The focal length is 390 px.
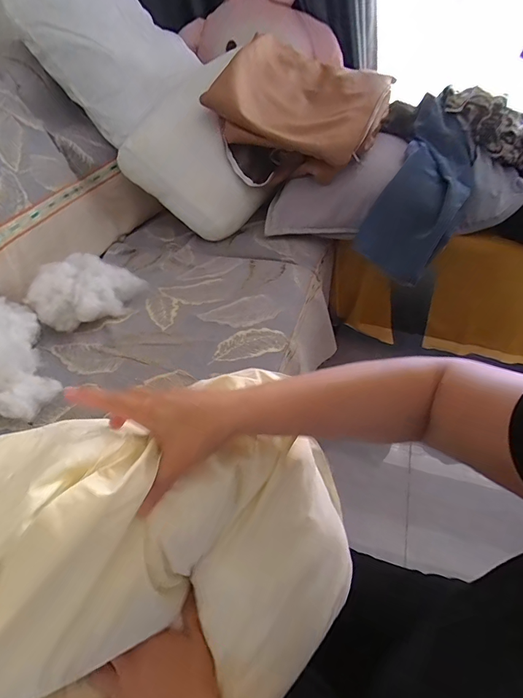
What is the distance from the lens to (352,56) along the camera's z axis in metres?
1.480

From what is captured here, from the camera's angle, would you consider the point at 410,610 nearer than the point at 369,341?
Yes

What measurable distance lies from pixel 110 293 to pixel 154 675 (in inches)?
27.26

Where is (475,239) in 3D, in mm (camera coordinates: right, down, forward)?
(559, -286, 1020)

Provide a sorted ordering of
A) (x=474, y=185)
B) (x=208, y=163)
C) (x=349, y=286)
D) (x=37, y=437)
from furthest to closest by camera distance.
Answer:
(x=349, y=286), (x=208, y=163), (x=474, y=185), (x=37, y=437)

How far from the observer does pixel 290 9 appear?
120.7cm

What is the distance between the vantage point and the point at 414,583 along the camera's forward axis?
0.546 m

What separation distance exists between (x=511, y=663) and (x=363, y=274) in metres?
0.901

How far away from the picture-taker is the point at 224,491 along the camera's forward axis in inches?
14.50

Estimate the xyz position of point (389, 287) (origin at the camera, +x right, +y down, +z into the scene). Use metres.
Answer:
(0.381, -0.184, 1.162)

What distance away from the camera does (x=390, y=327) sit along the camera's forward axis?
1.342 meters

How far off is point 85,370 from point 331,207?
2.466 ft

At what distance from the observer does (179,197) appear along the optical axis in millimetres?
1086

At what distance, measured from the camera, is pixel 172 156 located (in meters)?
1.038

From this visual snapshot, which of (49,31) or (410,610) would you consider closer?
(410,610)

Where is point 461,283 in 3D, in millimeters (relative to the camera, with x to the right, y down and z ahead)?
(551, -180, 1073)

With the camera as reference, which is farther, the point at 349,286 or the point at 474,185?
the point at 349,286

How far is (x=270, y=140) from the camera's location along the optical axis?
3.413 feet

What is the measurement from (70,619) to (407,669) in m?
0.410

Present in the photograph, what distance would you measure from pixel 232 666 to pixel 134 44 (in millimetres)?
1392

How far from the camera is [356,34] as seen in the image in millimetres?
1410

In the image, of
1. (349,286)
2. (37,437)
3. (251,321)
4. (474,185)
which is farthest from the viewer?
(349,286)

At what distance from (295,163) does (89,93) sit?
61.5cm
